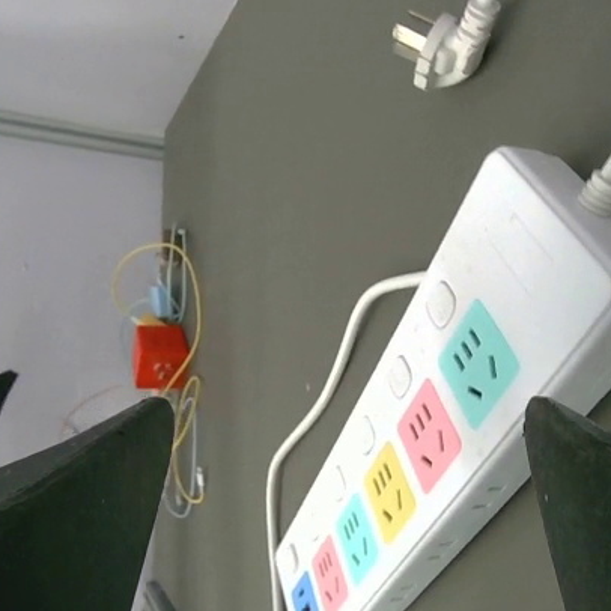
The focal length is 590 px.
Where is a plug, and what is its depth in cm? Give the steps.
Location: (444, 47)
Edge pixels: (443, 14), (460, 81)
Size in the image = sqrt((460 - 443)**2 + (81 - 14)**2) = 69 px
True size ~ 2.9 cm
Depth = focal length * true size / size in the image = 590 * 2.9 / 69 = 24.8 cm
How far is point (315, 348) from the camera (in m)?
0.411
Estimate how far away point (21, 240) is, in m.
0.911
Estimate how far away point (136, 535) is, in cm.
12.4
